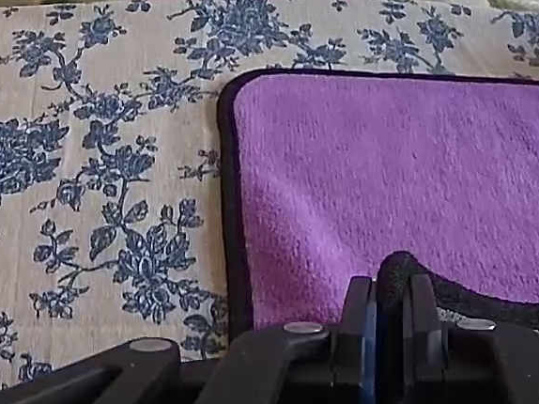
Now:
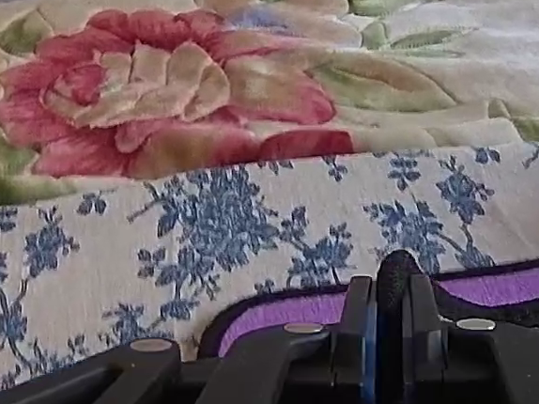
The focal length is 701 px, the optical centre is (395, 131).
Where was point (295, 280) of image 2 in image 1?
[298, 65]
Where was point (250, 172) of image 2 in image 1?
out of view
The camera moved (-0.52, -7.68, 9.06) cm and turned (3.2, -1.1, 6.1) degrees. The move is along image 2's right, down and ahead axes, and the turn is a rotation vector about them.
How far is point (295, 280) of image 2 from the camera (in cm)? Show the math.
Same point in image 1: (298, 65)
Lens distortion: small
Without the rotation = (298, 65) rotated by (-3.2, 1.1, -6.1) degrees = (308, 114)
Shift in y = 114 − 280 = -166 px
Pixels from centre = 114 − 131 = -17 px
Depth = (focal length × move down − pixels from centre × move ahead) / shift = (701 × (-7.68) − (-17) × 9.06) / (-166) = (-5383.68 − (-154.02)) / (-166) = -5229.66 / (-166) = 31.5 cm
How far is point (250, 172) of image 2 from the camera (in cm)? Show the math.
Same point in image 1: out of view, so can't triangulate
Estimated depth ≈ 37.4 cm
